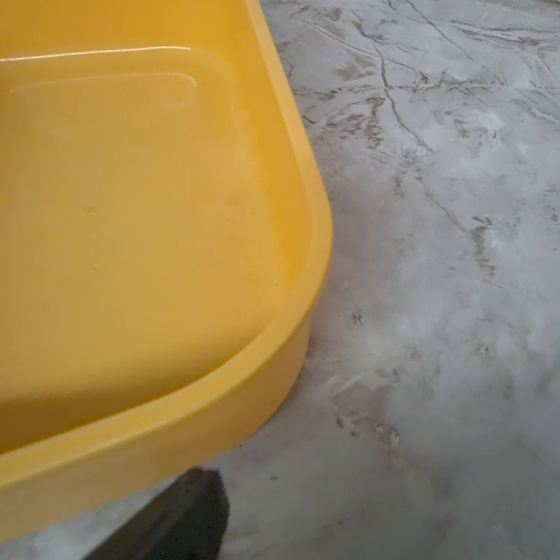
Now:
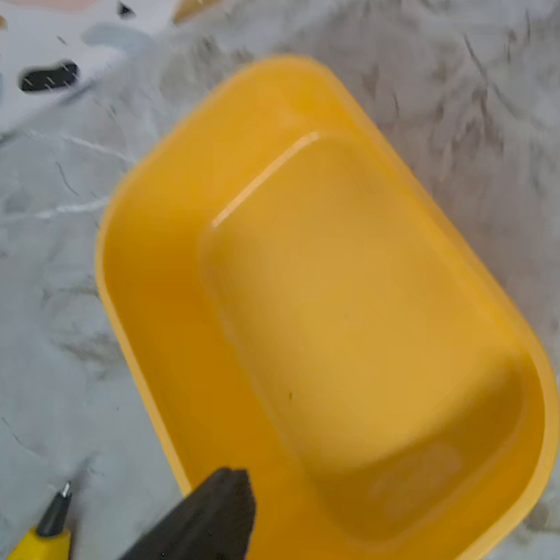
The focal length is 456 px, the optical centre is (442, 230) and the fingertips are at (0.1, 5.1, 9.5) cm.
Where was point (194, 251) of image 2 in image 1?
out of view
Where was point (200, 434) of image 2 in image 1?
out of view
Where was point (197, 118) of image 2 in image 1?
out of view
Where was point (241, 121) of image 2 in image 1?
out of view
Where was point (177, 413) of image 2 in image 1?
out of view
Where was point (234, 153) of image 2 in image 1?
[77, 0]
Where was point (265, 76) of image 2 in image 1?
out of view
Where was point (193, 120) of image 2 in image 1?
out of view
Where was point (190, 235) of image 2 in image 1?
out of view
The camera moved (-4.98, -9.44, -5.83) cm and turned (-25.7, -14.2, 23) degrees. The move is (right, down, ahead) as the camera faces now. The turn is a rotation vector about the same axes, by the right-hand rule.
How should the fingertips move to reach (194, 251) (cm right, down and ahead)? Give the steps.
Same point in image 1: out of view, so can't triangulate
Estimated depth ~ 29.9 cm
Right of the camera = (x - centre x) * depth / focal length = (194 - 442) * 29.9 / 456 = -16.3 cm
Down from the camera = (y - centre y) * depth / focal length = (251 - 230) * 29.9 / 456 = 1.4 cm
From the fingertips = (right, down, depth) - fingertips = (-16.3, 1.4, 29.9) - (0.1, 5.1, 9.5) = (-16.4, -3.7, 20.4) cm
Between the fingers? no
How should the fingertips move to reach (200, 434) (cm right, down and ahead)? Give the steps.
Same point in image 1: out of view, so can't triangulate
Estimated depth ~ 22.7 cm
Right of the camera ~ -12.1 cm
Down from the camera ~ 9.5 cm
From the fingertips = (right, down, depth) - fingertips = (-12.1, 9.5, 22.7) - (0.1, 5.1, 9.5) = (-12.2, 4.4, 13.2) cm
Between the fingers? no
